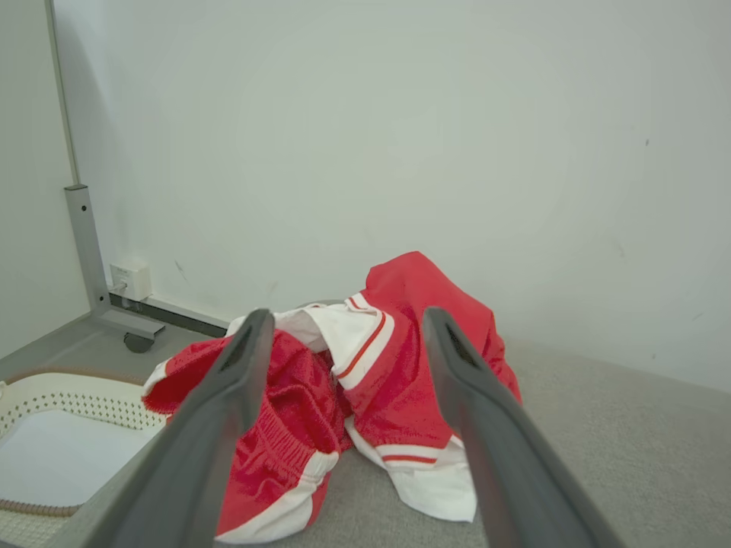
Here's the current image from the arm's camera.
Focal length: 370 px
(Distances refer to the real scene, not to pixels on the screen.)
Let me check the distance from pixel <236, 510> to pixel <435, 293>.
That's roughly 7.6 in.
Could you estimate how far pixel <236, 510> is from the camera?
7.5 in from the camera.
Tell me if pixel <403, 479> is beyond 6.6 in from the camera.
yes
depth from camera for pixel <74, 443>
Its depth is about 22.1 in.
